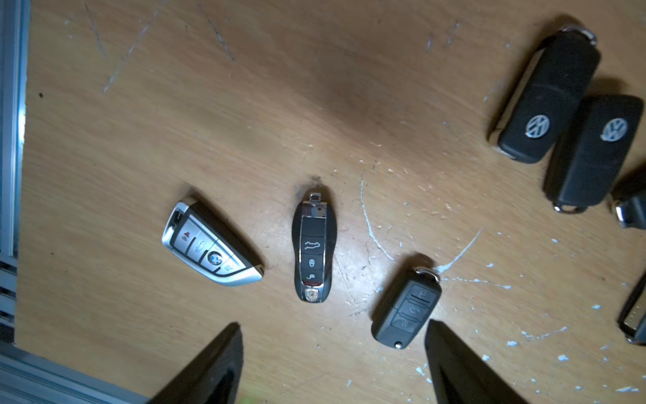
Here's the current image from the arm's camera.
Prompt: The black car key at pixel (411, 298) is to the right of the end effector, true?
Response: yep

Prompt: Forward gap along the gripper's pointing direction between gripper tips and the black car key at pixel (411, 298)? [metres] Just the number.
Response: 0.059

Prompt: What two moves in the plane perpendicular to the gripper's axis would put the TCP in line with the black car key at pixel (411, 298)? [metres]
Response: right 0.060 / down 0.047

